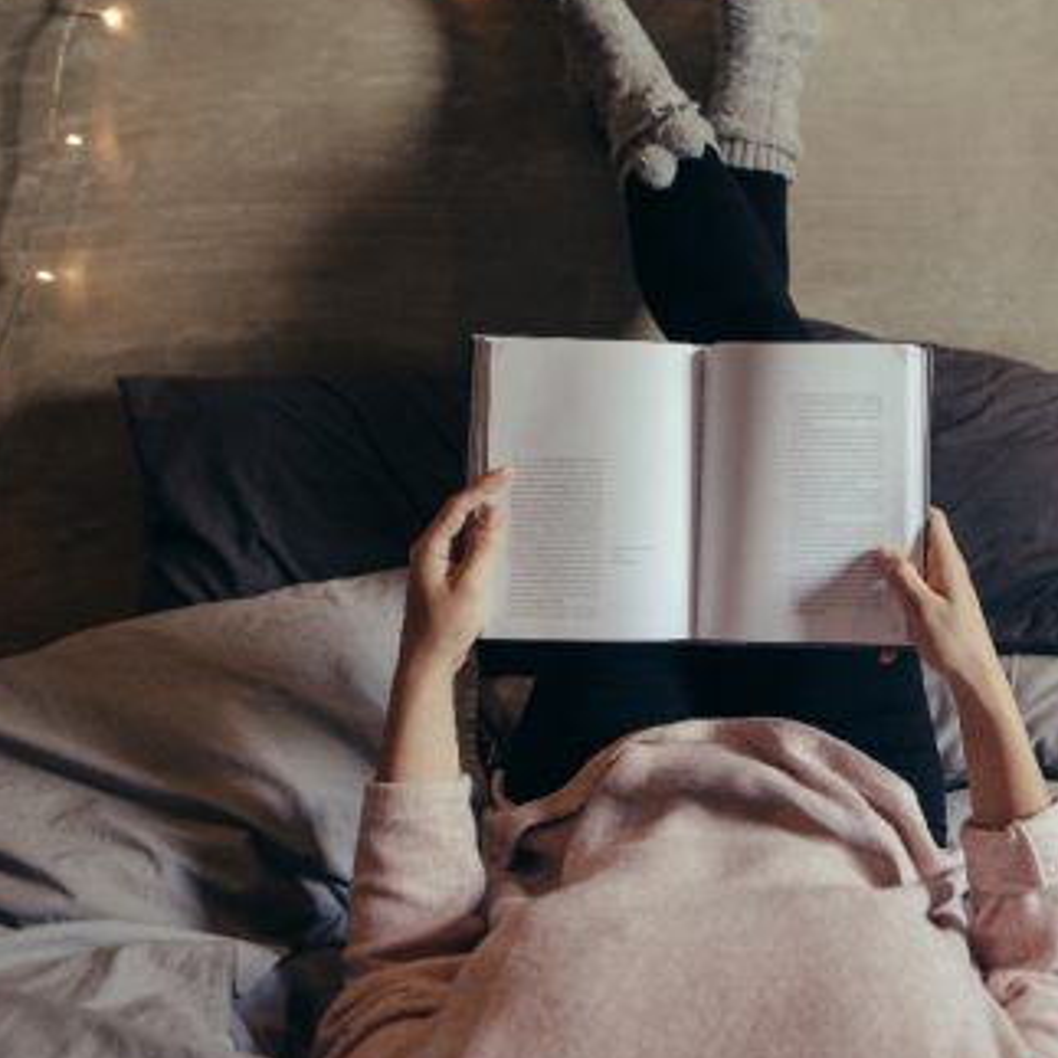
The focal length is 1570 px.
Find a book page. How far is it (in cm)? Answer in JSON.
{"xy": [807, 489], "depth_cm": 101.4}
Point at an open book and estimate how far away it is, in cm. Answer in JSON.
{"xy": [702, 486], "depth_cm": 103.9}
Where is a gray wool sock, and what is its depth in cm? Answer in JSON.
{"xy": [751, 27], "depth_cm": 146.5}
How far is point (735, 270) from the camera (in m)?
1.364
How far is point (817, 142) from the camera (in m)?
1.579
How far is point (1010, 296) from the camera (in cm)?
162.4
